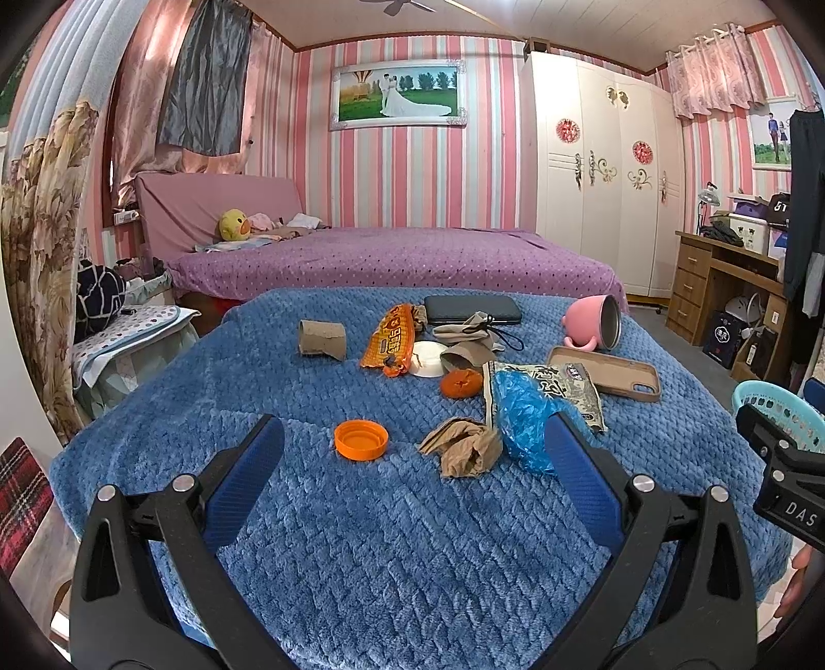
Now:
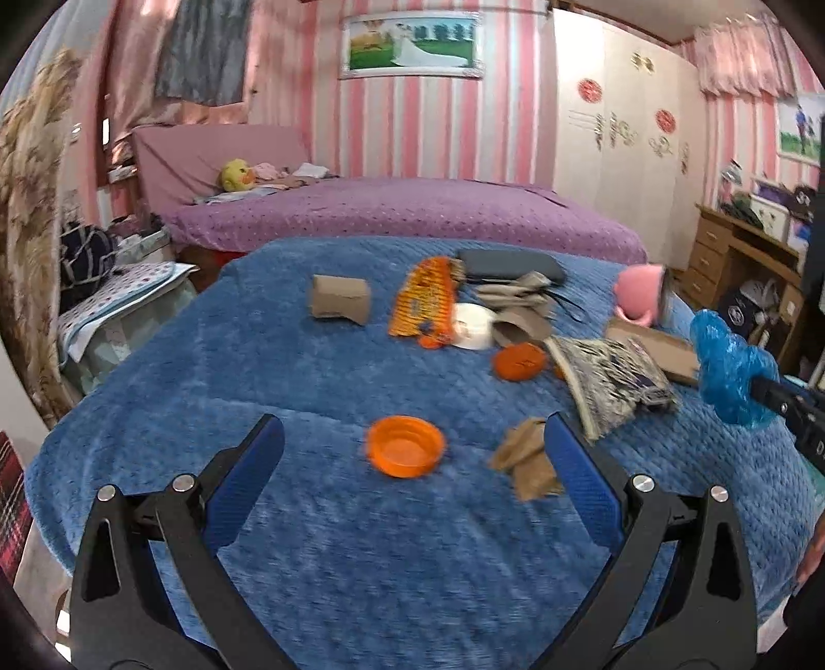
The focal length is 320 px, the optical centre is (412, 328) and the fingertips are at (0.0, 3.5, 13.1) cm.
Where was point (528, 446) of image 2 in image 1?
[445, 436]
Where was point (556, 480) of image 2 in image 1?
[473, 464]
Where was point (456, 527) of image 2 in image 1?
[395, 496]
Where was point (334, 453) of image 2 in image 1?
[310, 445]
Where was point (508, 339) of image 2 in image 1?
[455, 367]
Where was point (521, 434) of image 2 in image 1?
[441, 428]
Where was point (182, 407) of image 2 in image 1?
[196, 416]
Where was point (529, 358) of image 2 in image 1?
[465, 379]
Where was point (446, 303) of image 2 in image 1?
[407, 341]
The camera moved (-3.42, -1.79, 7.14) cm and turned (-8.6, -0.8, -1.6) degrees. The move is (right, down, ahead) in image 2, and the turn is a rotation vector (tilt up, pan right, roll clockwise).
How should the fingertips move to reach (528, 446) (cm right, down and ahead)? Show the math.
In image 1: (445, 436)
Lens distortion: too large to triangulate
Depth by eye ~ 14.7 cm
Right of the camera ~ 5.9 cm
Down from the camera ~ 6.0 cm
From the fingertips = (right, down, depth) - fingertips = (5.9, 6.0, 14.7) - (0.0, 3.5, 13.1) = (5.9, 2.5, 1.6) cm
Between the fingers? no
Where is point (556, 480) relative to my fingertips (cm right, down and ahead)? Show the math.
In image 1: (473, 464)
Lens distortion: too large to triangulate
Depth by eye ~ 13.8 cm
Right of the camera ~ 7.4 cm
Down from the camera ~ 7.8 cm
From the fingertips = (right, down, depth) - fingertips = (7.4, 7.8, 13.8) - (0.0, 3.5, 13.1) = (7.4, 4.3, 0.7) cm
Between the fingers? no
